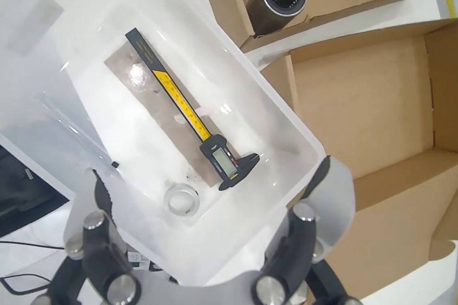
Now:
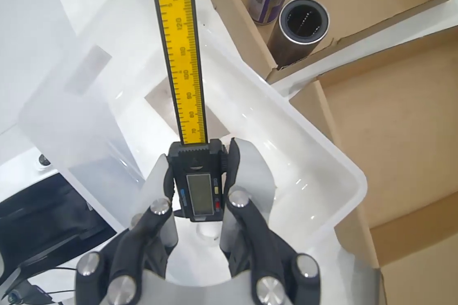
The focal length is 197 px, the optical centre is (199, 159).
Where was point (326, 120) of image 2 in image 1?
[291, 95]
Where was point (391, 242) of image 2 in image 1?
hidden
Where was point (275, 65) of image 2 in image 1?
[252, 33]
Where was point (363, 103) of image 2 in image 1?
[320, 84]
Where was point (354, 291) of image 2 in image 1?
hidden
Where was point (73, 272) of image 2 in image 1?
[16, 246]
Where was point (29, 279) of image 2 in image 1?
out of view
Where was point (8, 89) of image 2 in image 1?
out of view
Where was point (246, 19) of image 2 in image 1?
out of view
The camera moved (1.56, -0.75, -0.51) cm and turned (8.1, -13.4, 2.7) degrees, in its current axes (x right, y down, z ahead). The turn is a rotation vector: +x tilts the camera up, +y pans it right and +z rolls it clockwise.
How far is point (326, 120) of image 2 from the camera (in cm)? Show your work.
Match in image 1: (291, 95)
Lens distortion: small
With the camera's turn undone = (291, 95) rotated by (-8.1, 13.4, -2.7) degrees = (347, 112)
Shift in x = 347 - 326 = 21 px
Pixels from centre = 347 - 199 = 148 px
Depth = (focal length * move right - pixels from centre * move ahead) / shift = (197 * 1.56 - 148 * (-0.51)) / 21 = (307.32 - (-75.48)) / 21 = 382.8 / 21 = 18.2 cm
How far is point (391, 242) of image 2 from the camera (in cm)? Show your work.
Match in image 1: hidden, so can't triangulate
Estimated depth ≈ 21.6 cm
